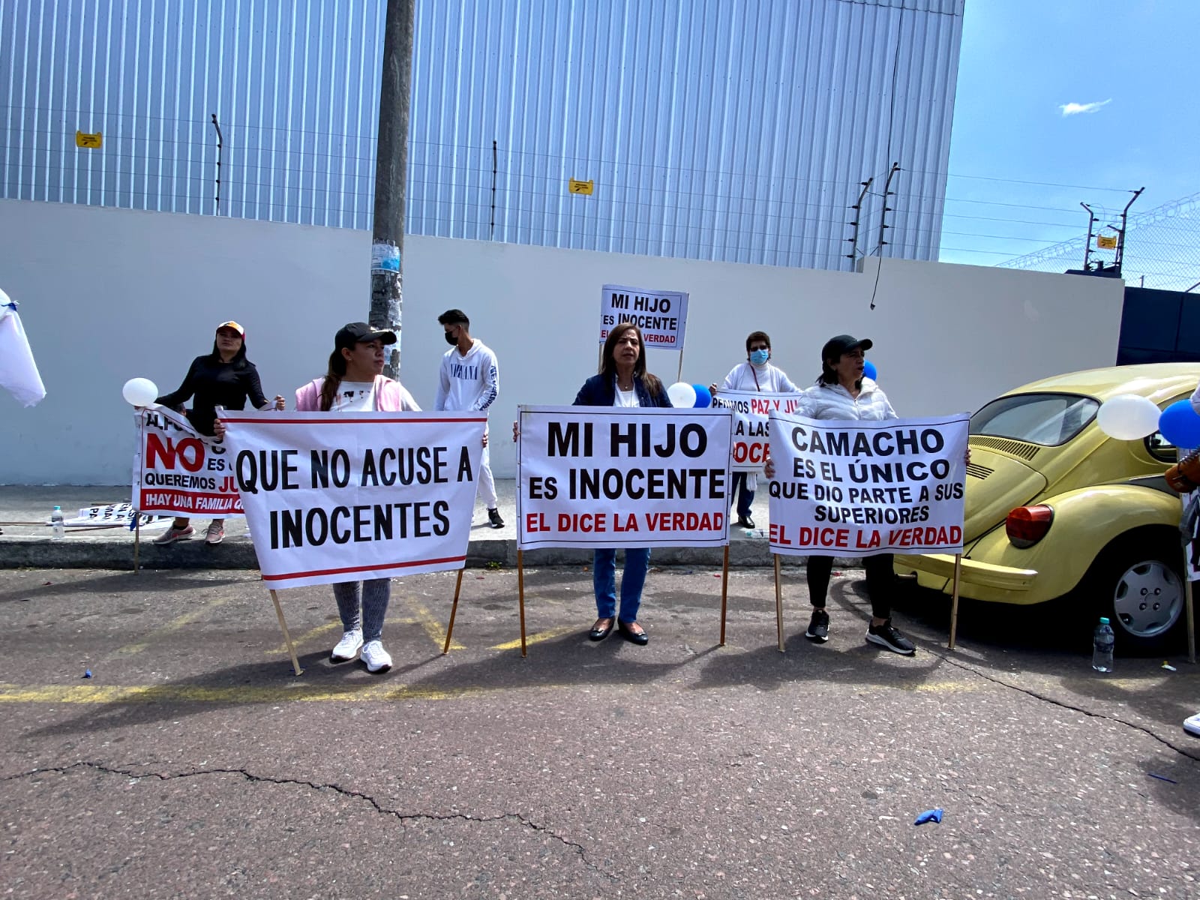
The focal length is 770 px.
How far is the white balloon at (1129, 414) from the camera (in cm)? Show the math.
Opposite edges: (1096, 416), (1160, 416)
Real size ≈ 35.7 cm
Size in the image = 1160 − 1096 = 64 px
Distance from the camera = focal length × real size ÷ size in the image = 770 × 35.7 ÷ 64 = 429.5 cm
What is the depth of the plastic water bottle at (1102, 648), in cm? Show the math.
Opposite edges: (1105, 616), (1102, 672)
Real size ≈ 31.6 cm
Size in the image = √((1105 − 1102)² + (672 − 616)²) = 56 px
Distance from the camera = focal length × real size ÷ size in the image = 770 × 31.6 ÷ 56 = 434.5 cm
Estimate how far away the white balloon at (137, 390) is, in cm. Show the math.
Opposite edges: (121, 392), (158, 392)
Real size ≈ 27.3 cm
Size in the image = 158 − 121 = 37 px
Distance from the camera = focal length × real size ÷ size in the image = 770 × 27.3 ÷ 37 = 568.1 cm
